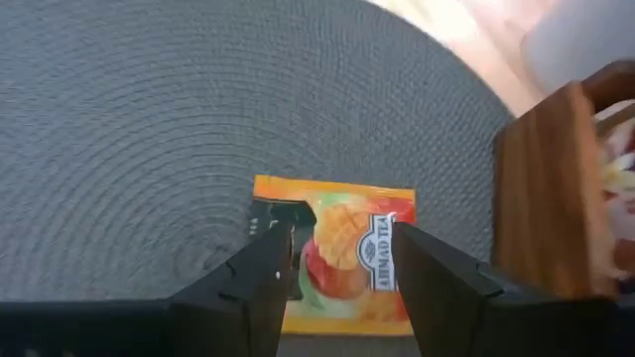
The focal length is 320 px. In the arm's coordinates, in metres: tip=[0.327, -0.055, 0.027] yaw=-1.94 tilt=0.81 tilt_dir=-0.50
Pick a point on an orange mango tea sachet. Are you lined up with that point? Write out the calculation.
Orange mango tea sachet: pixel (337, 249)
Spot straight below the gripper: (329, 255)
Offset right in the image ~ 0.003 m
Offset up in the image ~ 0.002 m
Image right, in the arm's axes = (cos(yaw), sin(yaw)) = (cos(-1.94), sin(-1.94)) = (-0.361, -0.933)
Image up, in the arm's axes = (-sin(yaw), cos(yaw)) = (0.933, -0.361)
Move = offset right * image right + offset up * image up = 0.003 * (-0.361, -0.933) + 0.002 * (0.933, -0.361) = (0.001, -0.004) m
Target = tip + move = (0.327, -0.055) + (0.001, -0.004) = (0.328, -0.059) m
Length of the move = sqrt(0.001**2 + (-0.004)**2) = 0.004 m
Lined up (within 0.02 m)? 0.004 < 0.02, so yes
